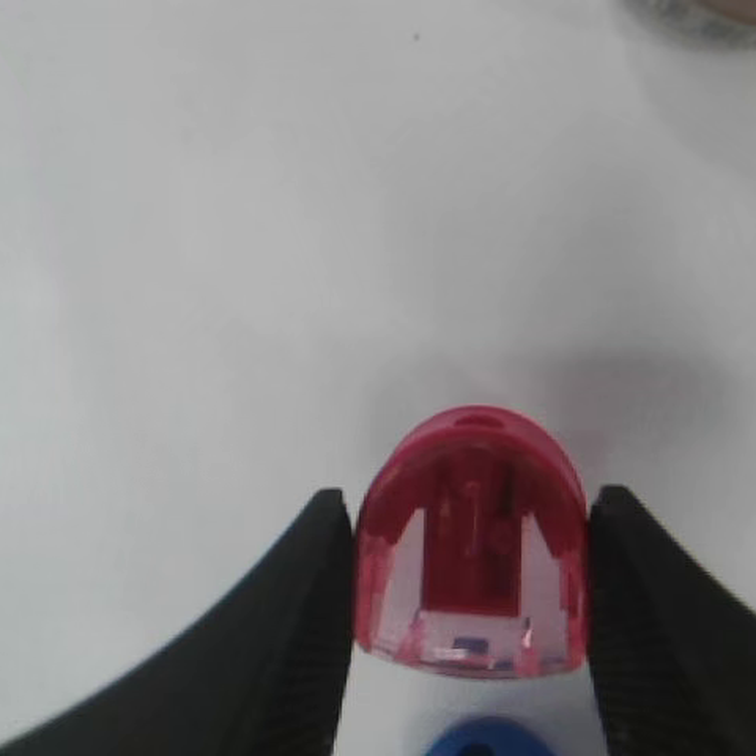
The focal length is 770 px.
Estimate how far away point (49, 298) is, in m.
0.158
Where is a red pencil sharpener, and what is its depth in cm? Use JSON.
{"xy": [473, 520], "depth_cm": 11.7}
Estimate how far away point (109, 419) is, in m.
0.162
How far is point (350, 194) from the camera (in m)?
0.147
